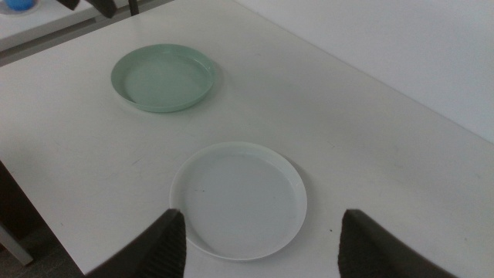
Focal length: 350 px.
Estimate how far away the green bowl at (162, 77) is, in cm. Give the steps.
Actual size ≈ 18.6 cm
Edges: (111, 78), (216, 78)
Apparent size = 216 − 111 = 105 px
Depth = focal length × actual size / apparent size = 350 × 18.6 / 105 = 62.0 cm
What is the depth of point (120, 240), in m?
0.440
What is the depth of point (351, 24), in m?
0.694
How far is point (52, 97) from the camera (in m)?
0.609
